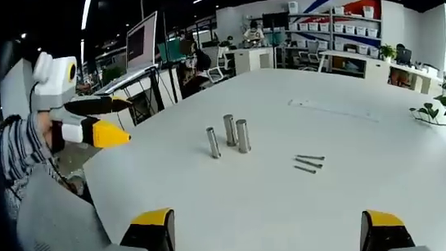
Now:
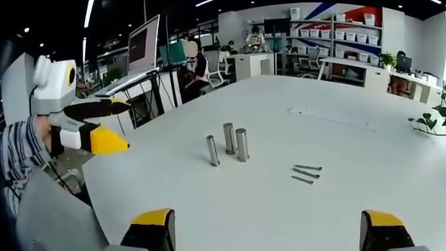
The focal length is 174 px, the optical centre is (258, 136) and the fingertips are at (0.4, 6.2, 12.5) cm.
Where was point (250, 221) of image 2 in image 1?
[252, 213]
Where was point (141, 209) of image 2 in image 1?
[141, 207]
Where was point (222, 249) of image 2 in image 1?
[223, 242]
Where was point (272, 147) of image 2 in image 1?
[274, 138]
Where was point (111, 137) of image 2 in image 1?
[113, 130]
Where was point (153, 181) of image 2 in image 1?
[154, 177]
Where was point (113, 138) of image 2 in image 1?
[115, 131]
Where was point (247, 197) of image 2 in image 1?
[249, 188]
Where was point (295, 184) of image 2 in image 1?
[297, 175]
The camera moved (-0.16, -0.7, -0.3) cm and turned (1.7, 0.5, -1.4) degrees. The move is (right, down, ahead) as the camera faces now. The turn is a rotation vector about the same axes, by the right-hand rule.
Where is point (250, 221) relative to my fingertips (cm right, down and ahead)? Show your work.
Same point in image 1: (252, 213)
Lens distortion: small
Corrected for the turn = (252, 213) rotated by (-1.7, -0.5, 1.4) degrees = (248, 219)
Disparity in x = 248 - 250 = -2 px, too small to triangulate
Estimated depth ~ 22.2 cm
Right of the camera ~ -1.2 cm
Down from the camera ~ 12.0 cm
From the fingertips = (right, down, depth) - fingertips = (-1.2, 12.0, 22.2) - (0.4, 6.2, 12.5) = (-1.6, 5.8, 9.7) cm
Between the fingers? no
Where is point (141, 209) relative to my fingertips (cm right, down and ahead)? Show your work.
Same point in image 1: (141, 207)
Lens distortion: too large to triangulate
Estimated depth ~ 22.8 cm
Right of the camera ~ -20.1 cm
Down from the camera ~ 12.6 cm
From the fingertips = (right, down, depth) - fingertips = (-20.1, 12.6, 22.8) - (0.4, 6.2, 12.5) = (-20.5, 6.4, 10.3) cm
Between the fingers? no
